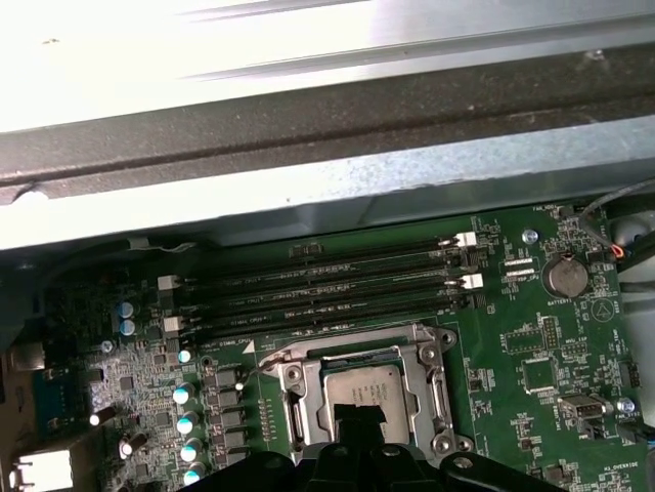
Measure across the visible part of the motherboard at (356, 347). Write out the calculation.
True size ≈ 29.5 cm
Opposite edges: (44, 347), (628, 347)
Size in the image = 628 − 44 = 584 px
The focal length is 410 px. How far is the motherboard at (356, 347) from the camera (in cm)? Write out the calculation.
Depth = focal length × true size / size in the image = 410 × 29.5 / 584 = 20.7 cm
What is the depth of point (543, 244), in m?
0.214
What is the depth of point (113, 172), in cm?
6.5
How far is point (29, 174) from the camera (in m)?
0.064
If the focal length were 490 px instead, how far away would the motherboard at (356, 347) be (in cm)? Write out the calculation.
Depth = focal length × true size / size in the image = 490 × 29.5 / 584 = 24.8 cm
